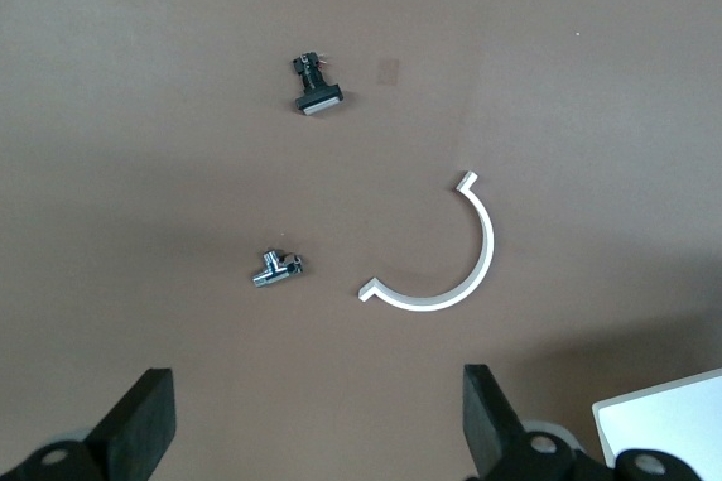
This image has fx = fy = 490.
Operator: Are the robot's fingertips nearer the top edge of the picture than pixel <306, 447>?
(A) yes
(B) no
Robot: A
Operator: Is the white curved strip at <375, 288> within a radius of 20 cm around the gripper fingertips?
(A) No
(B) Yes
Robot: A
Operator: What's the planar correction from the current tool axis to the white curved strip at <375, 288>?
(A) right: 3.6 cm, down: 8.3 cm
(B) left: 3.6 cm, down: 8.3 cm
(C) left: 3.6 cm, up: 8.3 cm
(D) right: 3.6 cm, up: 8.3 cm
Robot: A
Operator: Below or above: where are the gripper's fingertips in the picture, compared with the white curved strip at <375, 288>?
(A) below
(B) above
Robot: A
